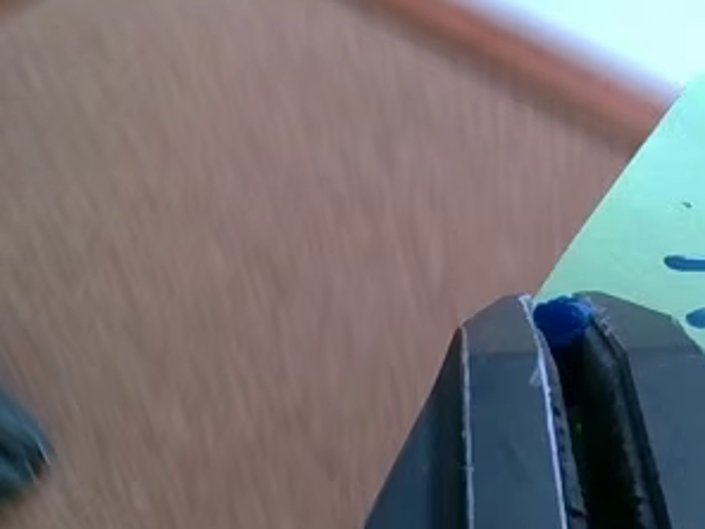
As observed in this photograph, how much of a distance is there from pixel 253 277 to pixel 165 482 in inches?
2.16

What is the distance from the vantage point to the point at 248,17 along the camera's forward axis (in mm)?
294

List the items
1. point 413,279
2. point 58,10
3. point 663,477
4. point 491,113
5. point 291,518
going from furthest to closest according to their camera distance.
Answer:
1. point 58,10
2. point 491,113
3. point 413,279
4. point 291,518
5. point 663,477

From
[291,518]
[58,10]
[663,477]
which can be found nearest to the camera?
[663,477]

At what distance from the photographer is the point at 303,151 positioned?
0.834 feet

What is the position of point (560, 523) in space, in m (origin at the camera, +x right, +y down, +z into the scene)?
(0.014, 0.017, 0.062)

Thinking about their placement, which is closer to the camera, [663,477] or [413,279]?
[663,477]

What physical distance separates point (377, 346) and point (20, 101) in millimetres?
143

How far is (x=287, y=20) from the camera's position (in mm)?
291

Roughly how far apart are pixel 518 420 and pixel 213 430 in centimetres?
14.0

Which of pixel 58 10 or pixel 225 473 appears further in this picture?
pixel 58 10

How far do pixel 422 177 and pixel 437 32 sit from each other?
0.192ft

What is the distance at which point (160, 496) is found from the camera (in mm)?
194

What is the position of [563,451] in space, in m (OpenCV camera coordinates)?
(0.016, 0.014, 0.068)

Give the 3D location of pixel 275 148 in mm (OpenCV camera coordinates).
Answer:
(-20, -31, 257)

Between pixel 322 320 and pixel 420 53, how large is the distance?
0.314 ft

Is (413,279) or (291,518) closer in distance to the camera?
(291,518)

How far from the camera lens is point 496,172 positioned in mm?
237

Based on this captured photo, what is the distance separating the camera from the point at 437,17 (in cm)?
28.0

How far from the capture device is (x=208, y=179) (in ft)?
0.83

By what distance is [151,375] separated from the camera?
21.4cm

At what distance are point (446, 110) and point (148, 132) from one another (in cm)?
8.3

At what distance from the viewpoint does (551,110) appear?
0.815ft
